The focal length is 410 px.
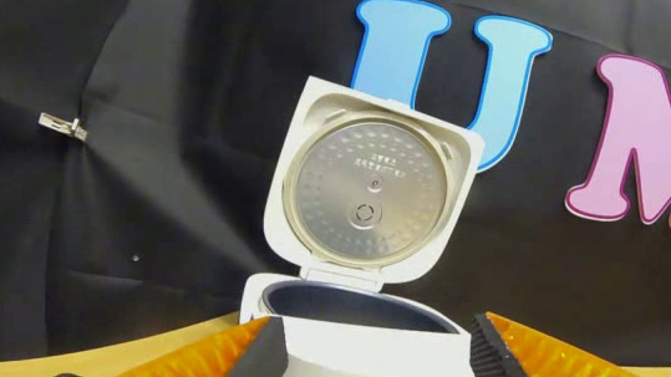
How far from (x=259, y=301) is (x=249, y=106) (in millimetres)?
472

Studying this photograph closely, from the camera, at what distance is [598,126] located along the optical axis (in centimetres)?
52.6

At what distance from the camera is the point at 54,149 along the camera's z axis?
22.78 inches

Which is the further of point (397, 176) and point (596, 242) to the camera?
point (596, 242)

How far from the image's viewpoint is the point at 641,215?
0.512m

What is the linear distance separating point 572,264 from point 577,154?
21.2 centimetres

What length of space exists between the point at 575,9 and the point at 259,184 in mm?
674

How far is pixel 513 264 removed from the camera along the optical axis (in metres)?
0.611

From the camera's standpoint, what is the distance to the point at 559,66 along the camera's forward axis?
54.1 cm

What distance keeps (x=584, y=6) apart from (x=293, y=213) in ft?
2.006

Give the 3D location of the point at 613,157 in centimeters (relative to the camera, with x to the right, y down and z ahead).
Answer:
(43.8, -4.4, 51.9)

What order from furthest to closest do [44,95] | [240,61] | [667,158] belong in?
[240,61]
[44,95]
[667,158]

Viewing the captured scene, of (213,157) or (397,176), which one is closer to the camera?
(397,176)

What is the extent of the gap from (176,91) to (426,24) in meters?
0.512

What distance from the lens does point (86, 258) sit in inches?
25.58

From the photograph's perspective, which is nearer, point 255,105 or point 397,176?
point 397,176

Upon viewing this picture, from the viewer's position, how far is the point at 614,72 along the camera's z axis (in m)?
0.504

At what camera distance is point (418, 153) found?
1.554ft

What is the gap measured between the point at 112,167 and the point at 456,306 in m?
0.697

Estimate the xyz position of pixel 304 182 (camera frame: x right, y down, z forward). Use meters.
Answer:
(-0.038, -0.008, 0.476)

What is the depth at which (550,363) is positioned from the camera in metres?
0.101

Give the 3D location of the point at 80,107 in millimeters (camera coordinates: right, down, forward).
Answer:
(-482, -151, 620)

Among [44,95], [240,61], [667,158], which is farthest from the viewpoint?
[240,61]
